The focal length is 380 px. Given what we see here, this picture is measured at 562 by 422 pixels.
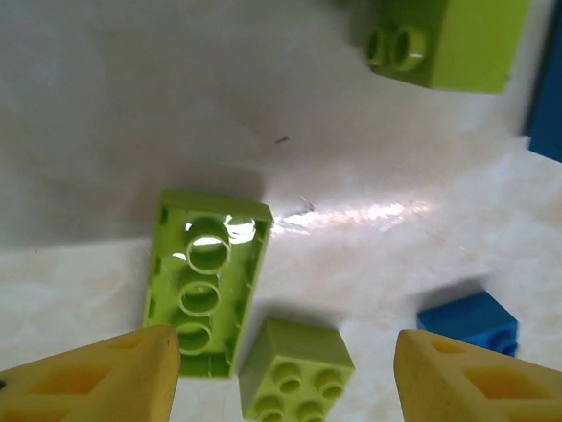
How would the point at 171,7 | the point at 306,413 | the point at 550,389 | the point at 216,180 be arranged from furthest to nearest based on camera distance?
the point at 306,413 > the point at 216,180 > the point at 171,7 > the point at 550,389

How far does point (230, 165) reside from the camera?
113 mm

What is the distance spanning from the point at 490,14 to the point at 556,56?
50 millimetres

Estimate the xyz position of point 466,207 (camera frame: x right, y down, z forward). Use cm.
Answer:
(6.7, -0.1, 13.4)

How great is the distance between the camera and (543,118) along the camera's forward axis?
4.53 inches

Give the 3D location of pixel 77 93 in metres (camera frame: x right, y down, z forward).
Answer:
(-0.053, -0.030, 0.097)

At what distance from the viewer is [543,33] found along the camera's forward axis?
111 millimetres

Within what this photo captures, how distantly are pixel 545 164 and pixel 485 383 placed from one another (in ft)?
0.317

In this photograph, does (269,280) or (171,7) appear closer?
(171,7)

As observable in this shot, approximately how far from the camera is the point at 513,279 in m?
0.155

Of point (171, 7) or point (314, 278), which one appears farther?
point (314, 278)

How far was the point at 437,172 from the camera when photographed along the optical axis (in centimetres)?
12.6

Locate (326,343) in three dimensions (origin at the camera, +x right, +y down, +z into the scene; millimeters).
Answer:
(17, 49, 139)

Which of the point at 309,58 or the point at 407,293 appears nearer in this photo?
the point at 309,58

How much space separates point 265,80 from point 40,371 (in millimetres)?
84

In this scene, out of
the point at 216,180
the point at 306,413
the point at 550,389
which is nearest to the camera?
the point at 550,389

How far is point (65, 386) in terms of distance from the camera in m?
0.072

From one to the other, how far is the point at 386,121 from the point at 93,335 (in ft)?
0.397

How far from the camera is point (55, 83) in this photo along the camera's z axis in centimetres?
9.5

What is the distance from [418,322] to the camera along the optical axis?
0.153 m

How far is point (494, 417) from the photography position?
2.20 inches

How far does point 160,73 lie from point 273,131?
0.034 meters

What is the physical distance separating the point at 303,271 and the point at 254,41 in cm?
7.6
